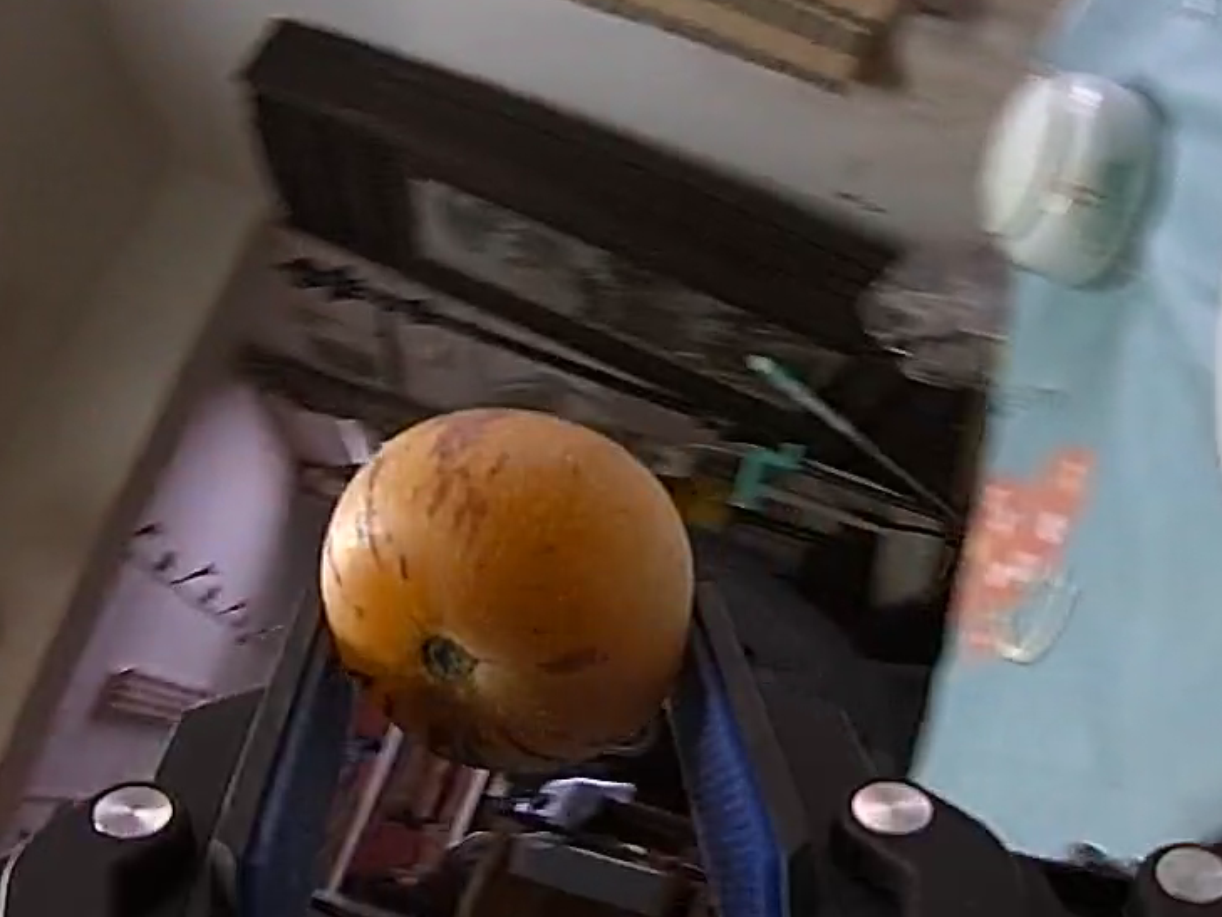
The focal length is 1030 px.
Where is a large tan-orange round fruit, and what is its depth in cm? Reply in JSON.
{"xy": [507, 565], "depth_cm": 9.9}
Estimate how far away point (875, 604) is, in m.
2.582
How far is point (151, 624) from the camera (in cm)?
382.3
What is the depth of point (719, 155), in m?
1.805
